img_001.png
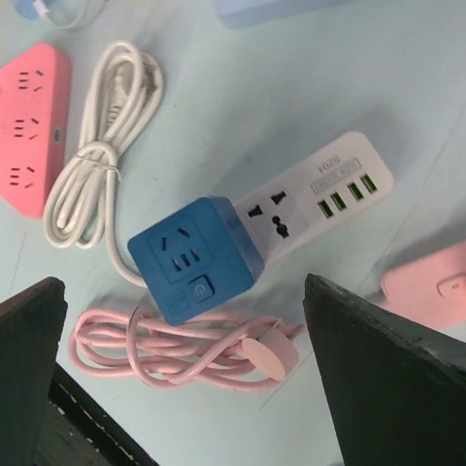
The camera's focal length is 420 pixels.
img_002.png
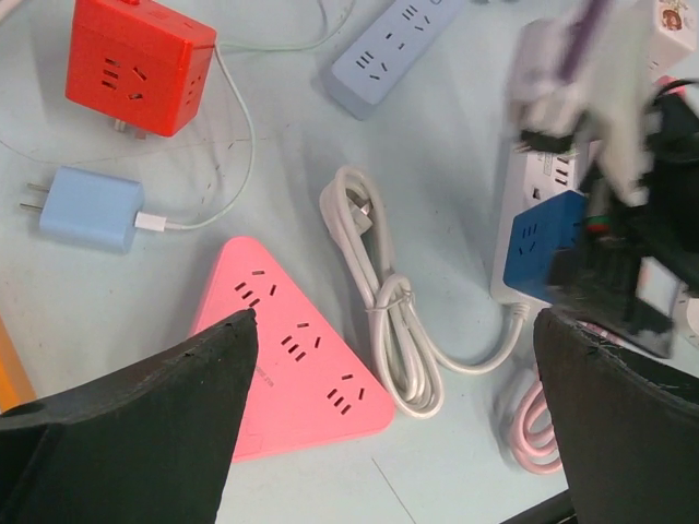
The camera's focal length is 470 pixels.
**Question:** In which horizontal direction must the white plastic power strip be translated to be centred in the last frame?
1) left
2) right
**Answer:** 1

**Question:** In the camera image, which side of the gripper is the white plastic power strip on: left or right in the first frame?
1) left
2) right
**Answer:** 2

